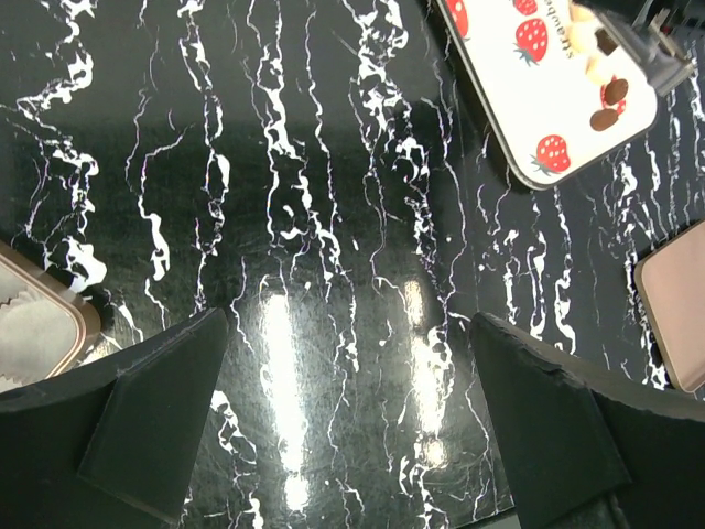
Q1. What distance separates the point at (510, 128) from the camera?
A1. 47.1 centimeters from the camera.

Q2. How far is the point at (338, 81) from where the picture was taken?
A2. The point at (338, 81) sits about 40.5 centimeters away.

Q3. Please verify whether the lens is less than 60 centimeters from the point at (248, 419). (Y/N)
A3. Y.

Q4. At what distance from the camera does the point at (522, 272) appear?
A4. Estimated at 47.3 centimeters.

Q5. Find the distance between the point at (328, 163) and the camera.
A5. Its depth is about 39.7 centimeters.

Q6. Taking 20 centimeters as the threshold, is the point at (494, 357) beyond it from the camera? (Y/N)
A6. N.

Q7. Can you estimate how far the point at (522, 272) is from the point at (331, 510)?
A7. roughly 31.0 centimeters

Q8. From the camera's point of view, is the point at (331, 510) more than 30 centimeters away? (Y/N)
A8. Y.

